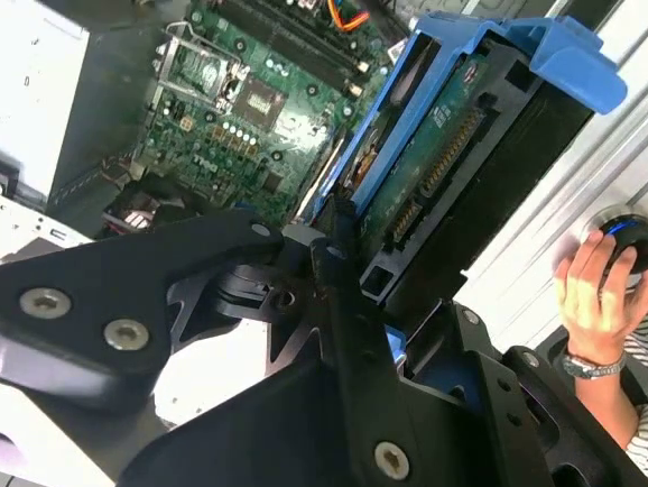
The estimated width of the small square chip at x=260, y=103 is four centimetres.
Looking at the small square chip at x=260, y=103 and the wristwatch, the one further back is the wristwatch.
